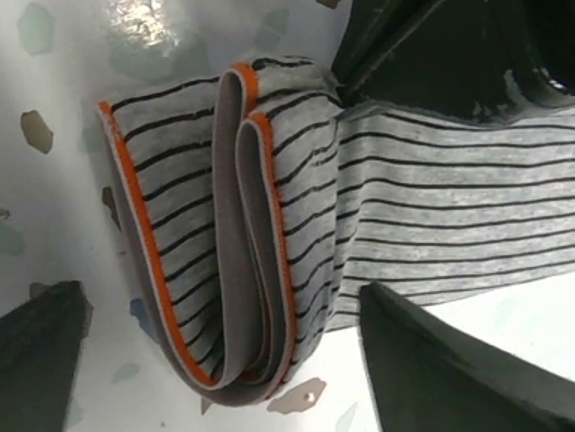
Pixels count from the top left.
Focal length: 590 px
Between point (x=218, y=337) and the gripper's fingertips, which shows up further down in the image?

point (x=218, y=337)

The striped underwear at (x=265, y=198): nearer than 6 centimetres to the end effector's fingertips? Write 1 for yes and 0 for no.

1

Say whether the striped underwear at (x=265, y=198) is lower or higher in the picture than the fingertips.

higher

